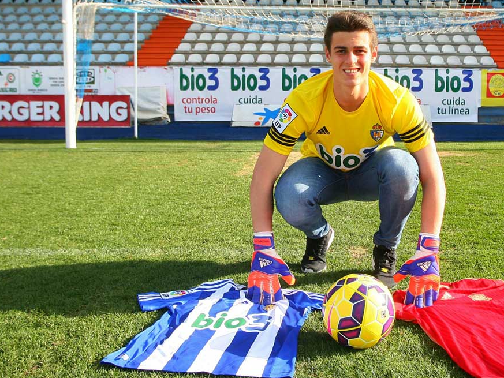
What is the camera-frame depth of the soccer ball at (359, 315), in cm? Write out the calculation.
Opposite edges: (358, 273), (358, 348)
Physical span across the view ≈ 30.7 cm
Span in the image = 348 - 273 = 75 px
Focal length ≈ 550 px
Distance from the camera = focal length · physical span / span in the image = 550 · 30.7 / 75 = 225.1 cm
